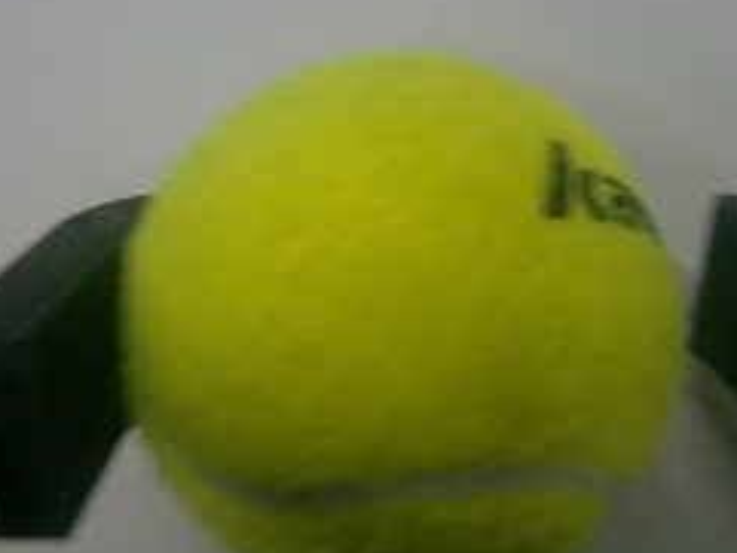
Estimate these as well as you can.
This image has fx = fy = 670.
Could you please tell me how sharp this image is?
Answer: Somewhat blurry, with soft detail.
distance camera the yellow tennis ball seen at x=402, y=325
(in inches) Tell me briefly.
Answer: About 1.9 inches from the camera.
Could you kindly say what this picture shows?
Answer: The picture shows a close-up of a yellow-green tennis ball between two dark gripper fingers against a plain pale background.
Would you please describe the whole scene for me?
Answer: A fuzzy yellow-green tennis ball fills most of the view, with a pale curved seam near the bottom and part of some dark lettering at the upper right. Dark gripper fingers are visible on the left and right sides of the ball. The background is a plain, pale greyish surface.
